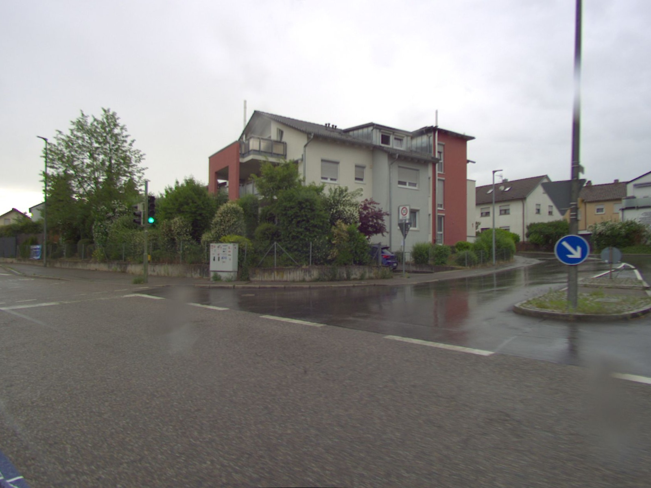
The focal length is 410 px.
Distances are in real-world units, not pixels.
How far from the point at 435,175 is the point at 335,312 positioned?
733 inches

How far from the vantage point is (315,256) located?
16875mm

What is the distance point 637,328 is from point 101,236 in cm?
2366

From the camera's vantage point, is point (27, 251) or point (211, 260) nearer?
point (211, 260)

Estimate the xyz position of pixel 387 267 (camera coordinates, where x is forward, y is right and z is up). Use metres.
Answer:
(18.18, 2.72, -1.03)

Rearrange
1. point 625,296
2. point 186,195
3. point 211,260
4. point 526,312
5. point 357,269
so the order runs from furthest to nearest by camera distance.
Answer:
1. point 186,195
2. point 357,269
3. point 211,260
4. point 625,296
5. point 526,312

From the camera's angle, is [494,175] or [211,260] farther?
[494,175]

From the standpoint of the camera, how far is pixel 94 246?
23.0 meters

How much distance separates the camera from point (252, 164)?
89.2 feet

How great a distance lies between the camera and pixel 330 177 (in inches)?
1028

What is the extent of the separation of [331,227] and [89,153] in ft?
65.2

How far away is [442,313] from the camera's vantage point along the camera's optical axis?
105 ft

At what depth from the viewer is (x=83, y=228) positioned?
25.3 m

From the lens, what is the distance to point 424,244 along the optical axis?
25022mm

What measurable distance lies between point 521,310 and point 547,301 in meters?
0.80

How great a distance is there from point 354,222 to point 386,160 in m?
8.81

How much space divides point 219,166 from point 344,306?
54.8 ft

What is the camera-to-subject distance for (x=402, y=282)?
55.6ft

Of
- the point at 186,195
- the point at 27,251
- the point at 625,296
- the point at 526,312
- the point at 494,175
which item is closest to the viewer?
the point at 526,312

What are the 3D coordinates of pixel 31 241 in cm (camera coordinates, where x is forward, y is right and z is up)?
(2951, -2222, 18)

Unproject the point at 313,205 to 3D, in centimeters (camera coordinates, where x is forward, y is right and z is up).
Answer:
(1704, -54, 159)

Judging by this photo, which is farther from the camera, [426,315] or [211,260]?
[426,315]

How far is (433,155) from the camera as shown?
104ft
